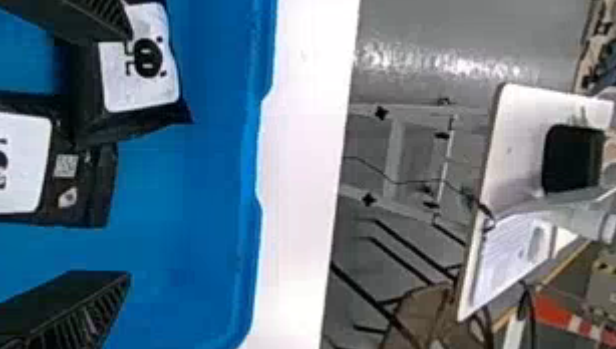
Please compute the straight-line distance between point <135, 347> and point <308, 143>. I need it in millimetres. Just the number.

249

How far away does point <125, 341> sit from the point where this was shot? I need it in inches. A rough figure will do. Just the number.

12

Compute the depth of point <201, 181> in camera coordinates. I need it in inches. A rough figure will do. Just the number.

13

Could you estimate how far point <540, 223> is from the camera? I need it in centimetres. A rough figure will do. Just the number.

144

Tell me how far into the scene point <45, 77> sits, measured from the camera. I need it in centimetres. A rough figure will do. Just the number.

26

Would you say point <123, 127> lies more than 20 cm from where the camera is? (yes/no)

yes

